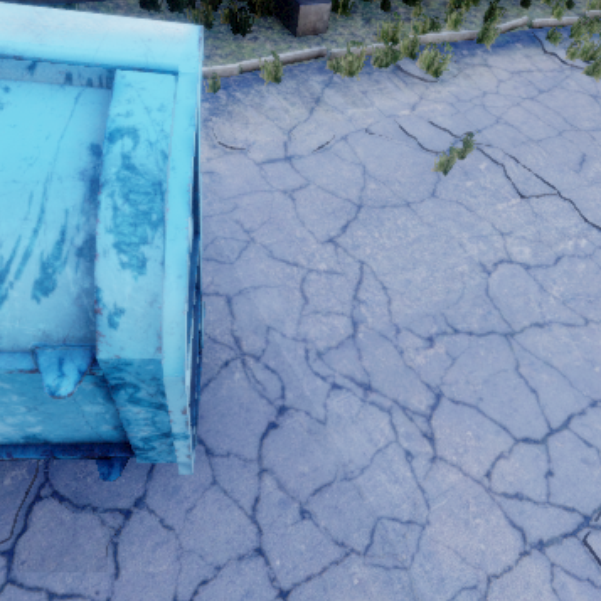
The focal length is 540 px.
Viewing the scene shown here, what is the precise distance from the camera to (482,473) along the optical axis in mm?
4479

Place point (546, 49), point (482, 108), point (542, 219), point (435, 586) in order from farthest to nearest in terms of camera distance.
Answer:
point (546, 49), point (482, 108), point (542, 219), point (435, 586)

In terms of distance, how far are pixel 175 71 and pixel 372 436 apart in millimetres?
3263

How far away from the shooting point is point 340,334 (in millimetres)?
5101

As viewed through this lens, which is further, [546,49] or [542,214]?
[546,49]

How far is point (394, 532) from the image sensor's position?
4121 mm

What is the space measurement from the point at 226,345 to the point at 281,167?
2563 millimetres

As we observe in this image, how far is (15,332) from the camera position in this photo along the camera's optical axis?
7.69 ft

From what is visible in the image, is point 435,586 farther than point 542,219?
No

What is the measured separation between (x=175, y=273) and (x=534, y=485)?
3.72 m

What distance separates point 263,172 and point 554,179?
3.86 meters

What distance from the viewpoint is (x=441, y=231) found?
612cm

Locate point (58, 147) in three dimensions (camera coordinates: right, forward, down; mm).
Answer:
(-1032, 2293, -659)

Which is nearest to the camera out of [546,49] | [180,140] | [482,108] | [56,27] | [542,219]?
[180,140]

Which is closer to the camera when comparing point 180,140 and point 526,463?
point 180,140

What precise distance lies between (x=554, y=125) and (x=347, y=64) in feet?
10.6

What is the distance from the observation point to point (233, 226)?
225 inches

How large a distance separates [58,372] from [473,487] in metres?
3.41

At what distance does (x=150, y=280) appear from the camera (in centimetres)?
222

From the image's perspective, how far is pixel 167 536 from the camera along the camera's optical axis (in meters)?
3.91

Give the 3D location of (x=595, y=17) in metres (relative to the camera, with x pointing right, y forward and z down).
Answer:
(5.57, 9.72, -5.35)

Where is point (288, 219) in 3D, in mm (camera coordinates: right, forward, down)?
(-124, 5896, -903)

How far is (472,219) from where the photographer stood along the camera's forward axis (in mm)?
6313
